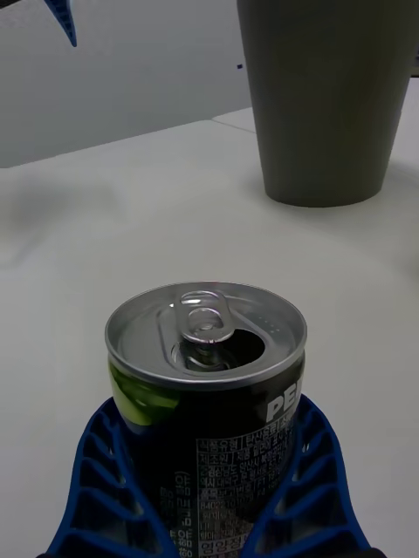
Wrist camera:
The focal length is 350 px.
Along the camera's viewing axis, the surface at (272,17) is 12 inches out.
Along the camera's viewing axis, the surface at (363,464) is 7 inches out.
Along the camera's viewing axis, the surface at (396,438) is 7 inches out.
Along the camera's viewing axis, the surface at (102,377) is 9 inches out.
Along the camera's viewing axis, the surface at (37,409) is 9 inches out.
